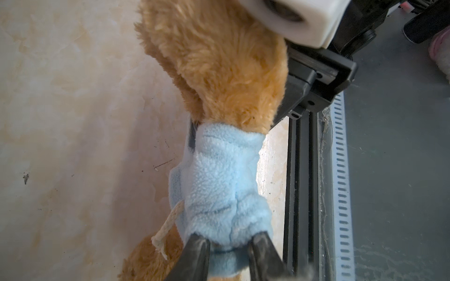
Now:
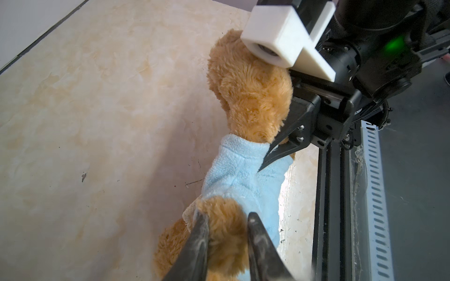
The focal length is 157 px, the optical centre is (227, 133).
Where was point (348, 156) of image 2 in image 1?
[316, 116]
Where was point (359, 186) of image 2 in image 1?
[326, 143]
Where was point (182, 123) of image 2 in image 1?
[141, 101]
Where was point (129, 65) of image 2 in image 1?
[57, 32]
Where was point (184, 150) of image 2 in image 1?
[147, 131]
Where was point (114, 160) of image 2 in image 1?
[62, 153]
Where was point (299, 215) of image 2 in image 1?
[272, 178]
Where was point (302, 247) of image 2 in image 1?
[276, 206]
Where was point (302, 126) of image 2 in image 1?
moved
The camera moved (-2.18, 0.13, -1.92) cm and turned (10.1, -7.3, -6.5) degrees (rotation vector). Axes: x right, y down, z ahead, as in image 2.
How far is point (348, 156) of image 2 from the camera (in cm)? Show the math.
Match in image 1: (316, 116)
Lens distortion: small
With the camera's turn undone = (316, 116) rotated by (-10.1, 7.3, 6.5) degrees = (345, 156)
Disparity in x = 345 - 348 = -3 px, too small to triangulate
Depth ~ 33.2 cm
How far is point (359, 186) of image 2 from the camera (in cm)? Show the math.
Match in image 1: (326, 143)
Lens distortion: small
With the camera's turn undone = (326, 143) rotated by (-10.1, 7.3, 6.5) degrees = (357, 188)
Disparity in x = 357 - 359 = -2 px, too small to triangulate
Depth ~ 30.6 cm
